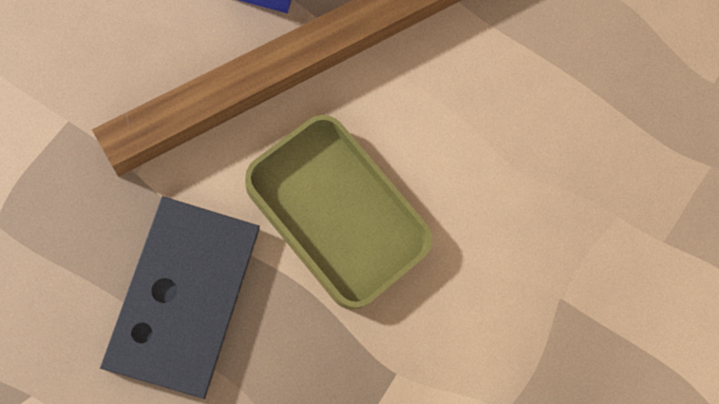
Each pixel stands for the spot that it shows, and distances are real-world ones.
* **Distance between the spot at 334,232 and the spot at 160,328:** 3.2 inches
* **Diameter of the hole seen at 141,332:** 0.3 inches
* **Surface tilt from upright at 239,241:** 90 degrees
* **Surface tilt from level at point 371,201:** 0 degrees
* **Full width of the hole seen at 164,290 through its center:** 0.4 inches
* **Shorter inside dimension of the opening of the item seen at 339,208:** 1.8 inches
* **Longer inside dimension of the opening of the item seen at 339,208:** 2.8 inches
